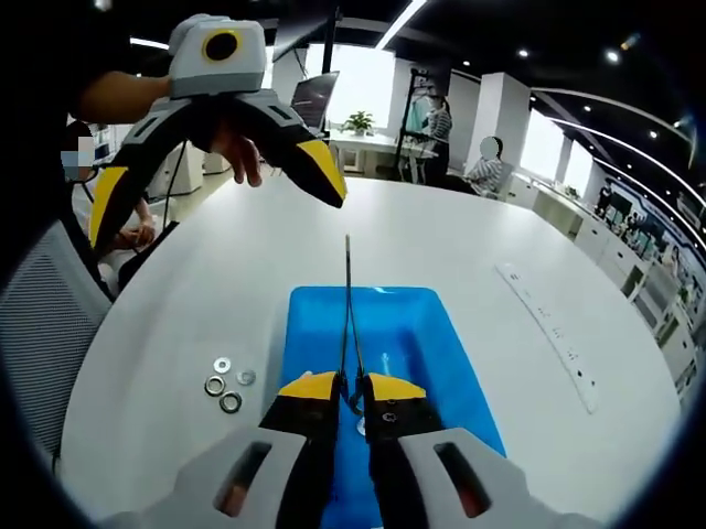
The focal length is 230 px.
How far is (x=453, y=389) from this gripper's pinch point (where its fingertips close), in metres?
0.074

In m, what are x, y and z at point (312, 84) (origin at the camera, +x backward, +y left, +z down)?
(-0.678, 0.159, -0.712)

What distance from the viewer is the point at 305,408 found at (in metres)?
0.072

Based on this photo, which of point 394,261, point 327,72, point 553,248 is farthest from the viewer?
point 327,72

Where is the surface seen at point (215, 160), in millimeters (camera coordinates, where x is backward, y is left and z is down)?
(-3184, 2385, -1881)

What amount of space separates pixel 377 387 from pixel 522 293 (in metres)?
0.322

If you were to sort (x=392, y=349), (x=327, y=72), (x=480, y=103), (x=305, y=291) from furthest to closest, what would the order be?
(x=480, y=103) → (x=327, y=72) → (x=392, y=349) → (x=305, y=291)

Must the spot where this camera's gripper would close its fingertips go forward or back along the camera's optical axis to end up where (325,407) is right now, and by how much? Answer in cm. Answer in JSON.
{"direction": "back", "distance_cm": 5.1}

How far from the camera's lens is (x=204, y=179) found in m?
3.127

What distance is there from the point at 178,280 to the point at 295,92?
96.4cm

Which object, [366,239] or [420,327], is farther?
[366,239]

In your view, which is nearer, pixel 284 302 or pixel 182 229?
pixel 284 302

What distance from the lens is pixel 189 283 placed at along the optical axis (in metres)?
0.237

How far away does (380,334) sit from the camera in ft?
0.695

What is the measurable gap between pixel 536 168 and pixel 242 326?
17.603ft

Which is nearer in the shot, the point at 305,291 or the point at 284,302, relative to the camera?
the point at 305,291

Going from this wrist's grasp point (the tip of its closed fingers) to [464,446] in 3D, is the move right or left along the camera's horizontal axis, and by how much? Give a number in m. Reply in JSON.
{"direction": "right", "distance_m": 0.028}

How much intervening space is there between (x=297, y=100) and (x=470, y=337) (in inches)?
40.16

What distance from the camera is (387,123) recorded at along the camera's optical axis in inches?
139.08

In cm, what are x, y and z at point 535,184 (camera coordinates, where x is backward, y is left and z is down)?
(-217.3, -232.9, -108.9)

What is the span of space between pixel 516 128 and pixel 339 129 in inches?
122.54

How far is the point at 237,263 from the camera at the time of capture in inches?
11.00

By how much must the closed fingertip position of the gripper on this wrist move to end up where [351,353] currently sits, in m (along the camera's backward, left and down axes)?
(-0.070, 0.006, 0.012)

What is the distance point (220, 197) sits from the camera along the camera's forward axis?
46.9 cm

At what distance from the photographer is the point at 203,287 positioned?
236mm

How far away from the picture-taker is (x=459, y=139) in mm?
3453

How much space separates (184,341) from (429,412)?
218 millimetres
